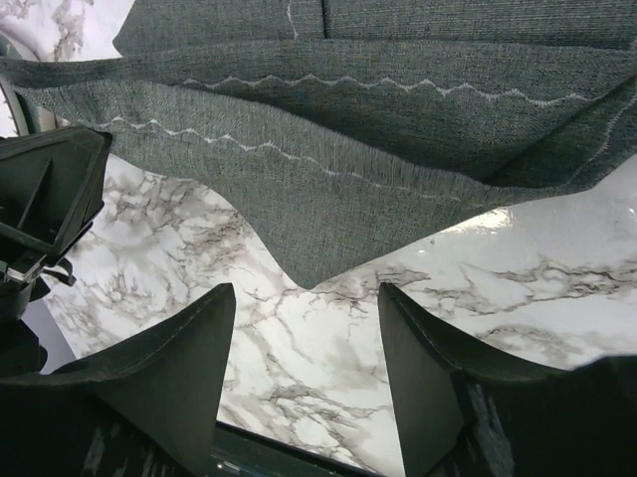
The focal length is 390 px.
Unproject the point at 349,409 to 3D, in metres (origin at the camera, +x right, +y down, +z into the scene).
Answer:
(0.026, 0.153, 0.351)

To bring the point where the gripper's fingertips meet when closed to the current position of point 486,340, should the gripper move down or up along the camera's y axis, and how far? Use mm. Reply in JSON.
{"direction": "down", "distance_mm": 43}

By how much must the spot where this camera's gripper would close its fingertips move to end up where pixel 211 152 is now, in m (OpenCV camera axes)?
(-0.052, -0.066, 0.058)

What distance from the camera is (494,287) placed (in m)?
0.227

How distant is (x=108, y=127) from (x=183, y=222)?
0.179m

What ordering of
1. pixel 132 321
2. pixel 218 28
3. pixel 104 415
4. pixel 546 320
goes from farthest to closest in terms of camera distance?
1. pixel 132 321
2. pixel 218 28
3. pixel 546 320
4. pixel 104 415

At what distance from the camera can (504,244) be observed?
8.41 inches

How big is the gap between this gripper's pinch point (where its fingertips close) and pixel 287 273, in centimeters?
14.8

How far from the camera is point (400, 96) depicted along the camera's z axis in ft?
0.663

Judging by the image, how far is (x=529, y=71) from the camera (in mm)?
165

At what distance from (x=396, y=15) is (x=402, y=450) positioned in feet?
0.634

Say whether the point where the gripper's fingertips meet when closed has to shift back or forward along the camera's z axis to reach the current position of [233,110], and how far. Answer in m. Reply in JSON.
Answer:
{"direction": "forward", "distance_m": 0.040}

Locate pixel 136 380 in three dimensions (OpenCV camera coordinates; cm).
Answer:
(-3.4, 2.5, 7.1)

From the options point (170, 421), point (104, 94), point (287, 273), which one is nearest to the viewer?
point (170, 421)

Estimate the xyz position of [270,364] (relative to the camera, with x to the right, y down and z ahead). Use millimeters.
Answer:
(-52, 125, 394)

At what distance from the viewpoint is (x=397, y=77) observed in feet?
0.653

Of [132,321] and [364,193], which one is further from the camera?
[132,321]

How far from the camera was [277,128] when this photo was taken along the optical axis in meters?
0.191

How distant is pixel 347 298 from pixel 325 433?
0.576 feet

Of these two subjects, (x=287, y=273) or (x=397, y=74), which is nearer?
(x=397, y=74)

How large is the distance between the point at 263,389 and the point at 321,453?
91 millimetres

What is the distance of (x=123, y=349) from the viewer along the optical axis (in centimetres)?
8.6

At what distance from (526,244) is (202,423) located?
0.180 metres

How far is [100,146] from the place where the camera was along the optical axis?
213mm

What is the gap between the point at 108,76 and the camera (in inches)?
7.75

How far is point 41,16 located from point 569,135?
1.523ft

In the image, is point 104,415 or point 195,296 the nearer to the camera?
point 104,415
